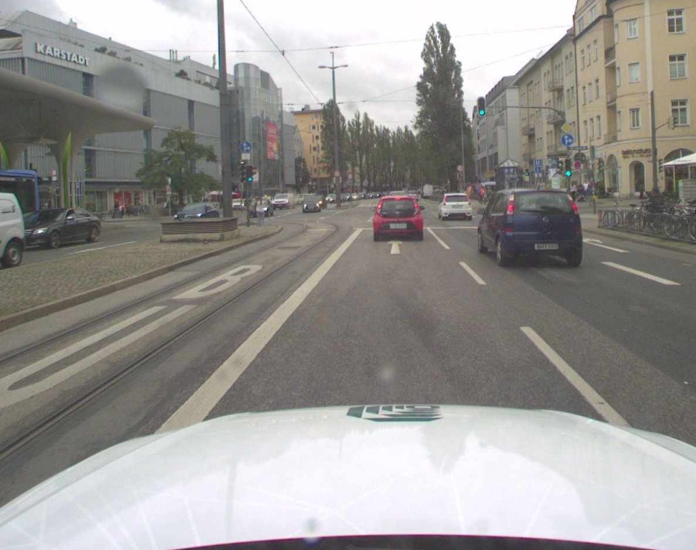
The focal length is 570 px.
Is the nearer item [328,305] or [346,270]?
[328,305]

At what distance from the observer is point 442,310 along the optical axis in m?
7.34

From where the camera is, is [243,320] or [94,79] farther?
[94,79]

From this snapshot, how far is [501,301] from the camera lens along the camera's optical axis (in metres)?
7.82

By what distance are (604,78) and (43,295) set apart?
54436 millimetres

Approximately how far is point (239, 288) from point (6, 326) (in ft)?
10.4

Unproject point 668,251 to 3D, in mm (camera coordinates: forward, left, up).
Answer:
(13603, -7951, 565)

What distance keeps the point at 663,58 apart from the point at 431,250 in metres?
41.1

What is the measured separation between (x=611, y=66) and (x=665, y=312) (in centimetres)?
5199

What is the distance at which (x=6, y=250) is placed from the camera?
542 inches

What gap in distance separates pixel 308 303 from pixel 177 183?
2224 inches

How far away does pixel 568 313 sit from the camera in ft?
22.8

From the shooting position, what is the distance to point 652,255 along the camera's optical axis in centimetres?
1297

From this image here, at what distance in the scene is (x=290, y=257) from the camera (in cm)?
1400

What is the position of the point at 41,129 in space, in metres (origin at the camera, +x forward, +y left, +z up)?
(32.80, 17.34, 8.28)

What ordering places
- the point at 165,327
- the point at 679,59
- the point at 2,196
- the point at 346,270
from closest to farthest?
the point at 165,327 < the point at 346,270 < the point at 2,196 < the point at 679,59

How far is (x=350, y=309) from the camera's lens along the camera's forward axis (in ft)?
25.1

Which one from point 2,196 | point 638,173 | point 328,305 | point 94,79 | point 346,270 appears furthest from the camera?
point 94,79

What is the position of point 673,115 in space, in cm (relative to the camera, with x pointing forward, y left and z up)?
(4418, -2715, 1296)

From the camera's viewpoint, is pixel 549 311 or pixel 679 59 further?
pixel 679 59

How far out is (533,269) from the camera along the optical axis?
10.8m

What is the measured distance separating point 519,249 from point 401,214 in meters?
7.08

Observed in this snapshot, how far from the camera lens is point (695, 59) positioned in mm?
42976
